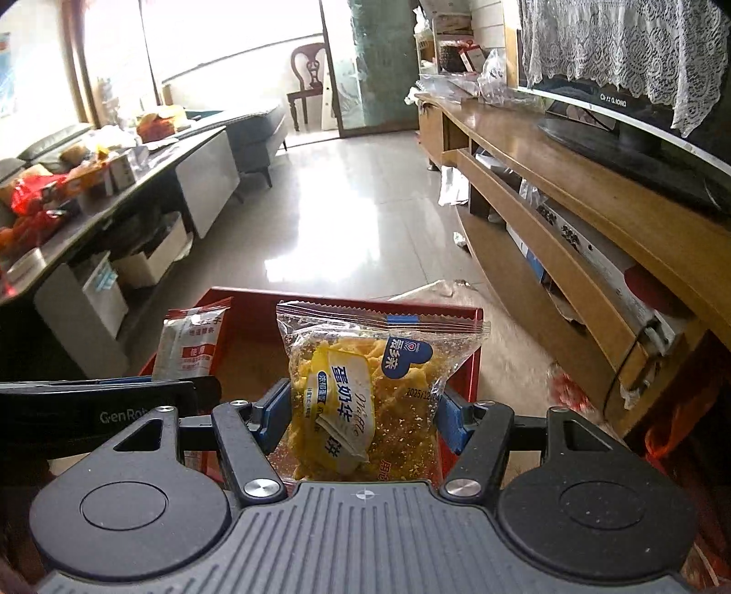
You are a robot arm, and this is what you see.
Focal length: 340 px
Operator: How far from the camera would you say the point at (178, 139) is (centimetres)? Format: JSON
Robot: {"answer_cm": 131}
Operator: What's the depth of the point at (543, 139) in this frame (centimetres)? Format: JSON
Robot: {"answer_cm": 54}
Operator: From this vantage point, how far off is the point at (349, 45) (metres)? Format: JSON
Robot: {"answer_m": 1.93}
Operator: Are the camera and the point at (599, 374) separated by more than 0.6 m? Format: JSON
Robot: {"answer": false}
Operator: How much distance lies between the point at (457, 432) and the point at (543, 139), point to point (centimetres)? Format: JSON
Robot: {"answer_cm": 67}
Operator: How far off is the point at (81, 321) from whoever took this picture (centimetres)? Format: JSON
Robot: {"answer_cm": 46}
